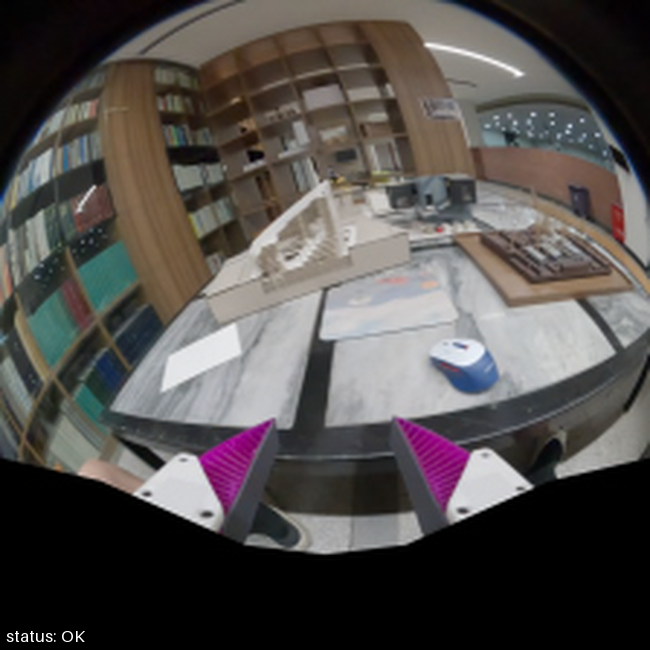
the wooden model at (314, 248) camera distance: 59.2 cm
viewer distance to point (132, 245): 122.7 cm
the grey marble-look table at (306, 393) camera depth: 36.3 cm
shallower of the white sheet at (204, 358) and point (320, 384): point (320, 384)
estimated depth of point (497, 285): 43.0 cm
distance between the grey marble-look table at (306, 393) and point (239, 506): 28.8 cm
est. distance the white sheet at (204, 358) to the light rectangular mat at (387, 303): 40.9 cm
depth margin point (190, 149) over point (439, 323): 144.7 cm
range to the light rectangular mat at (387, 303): 50.7 cm
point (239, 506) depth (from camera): 7.6 cm
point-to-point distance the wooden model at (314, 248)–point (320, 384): 35.1 cm
